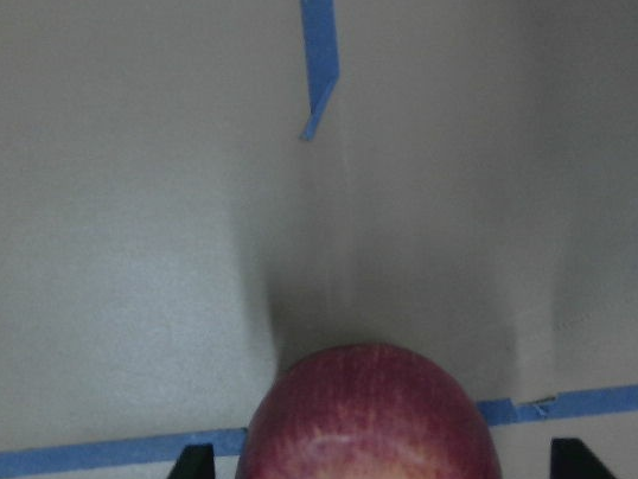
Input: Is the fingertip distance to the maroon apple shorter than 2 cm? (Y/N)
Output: N
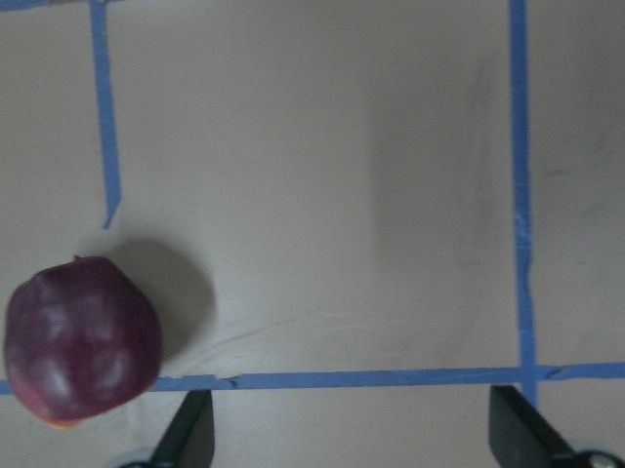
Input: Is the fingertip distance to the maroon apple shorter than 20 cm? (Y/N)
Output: Y
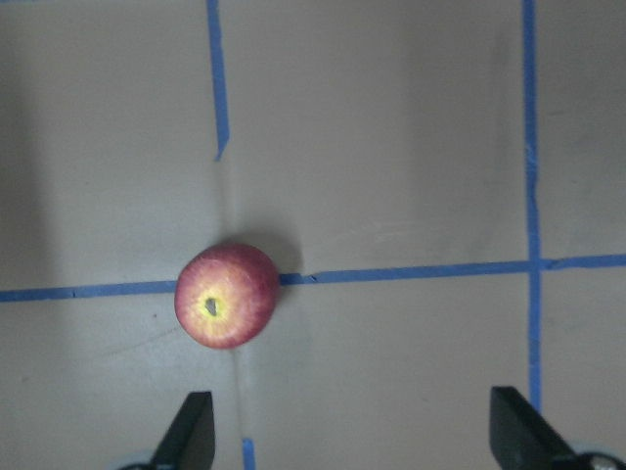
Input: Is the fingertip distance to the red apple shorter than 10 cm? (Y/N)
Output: N
